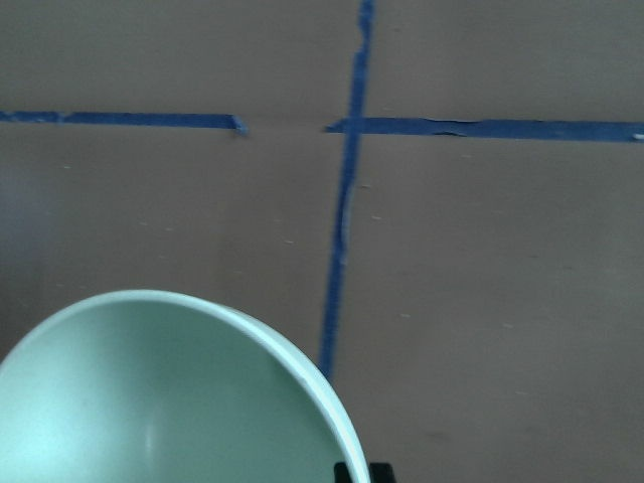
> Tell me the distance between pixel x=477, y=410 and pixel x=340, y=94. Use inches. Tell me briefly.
The segment joining pixel x=477, y=410 and pixel x=340, y=94 has a length of 7.8 in.
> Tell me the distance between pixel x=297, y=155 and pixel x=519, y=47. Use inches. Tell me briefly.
The segment joining pixel x=297, y=155 and pixel x=519, y=47 has a length of 5.5 in.
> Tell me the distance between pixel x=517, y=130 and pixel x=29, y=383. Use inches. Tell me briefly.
The segment joining pixel x=517, y=130 and pixel x=29, y=383 has a length of 9.9 in.
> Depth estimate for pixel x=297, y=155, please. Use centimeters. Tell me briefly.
Measured from the camera, pixel x=297, y=155 is 29.9 cm away.
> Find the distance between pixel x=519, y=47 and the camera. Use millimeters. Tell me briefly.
The z-distance from the camera to pixel x=519, y=47 is 247 mm.
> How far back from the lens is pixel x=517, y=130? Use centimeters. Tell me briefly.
Pixel x=517, y=130 lies at roughly 24.5 cm from the camera.
